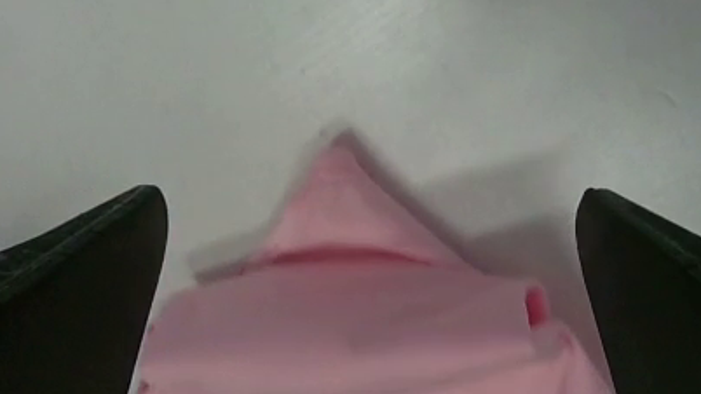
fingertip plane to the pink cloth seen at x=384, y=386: 0.9 centimetres
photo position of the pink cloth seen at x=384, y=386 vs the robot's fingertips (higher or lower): lower
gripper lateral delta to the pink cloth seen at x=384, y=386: right: 0.8 centimetres
